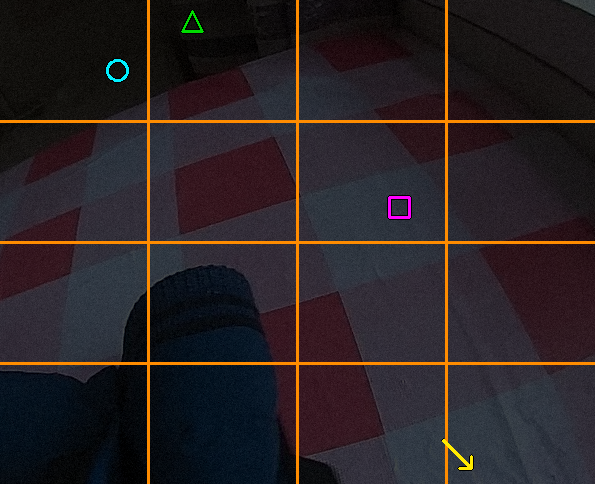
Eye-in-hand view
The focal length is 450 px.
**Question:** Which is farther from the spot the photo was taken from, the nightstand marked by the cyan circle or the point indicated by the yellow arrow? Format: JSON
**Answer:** {"result": "nightstand marked by the cyan circle"}

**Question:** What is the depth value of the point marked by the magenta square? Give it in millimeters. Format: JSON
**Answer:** {"result_mm": 190}

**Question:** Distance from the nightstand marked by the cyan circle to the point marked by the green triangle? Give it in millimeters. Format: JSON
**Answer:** {"result_mm": 283}

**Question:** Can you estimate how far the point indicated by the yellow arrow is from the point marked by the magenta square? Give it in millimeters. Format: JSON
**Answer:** {"result_mm": 110}

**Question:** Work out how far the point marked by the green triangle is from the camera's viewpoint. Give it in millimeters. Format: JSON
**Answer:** {"result_mm": 640}

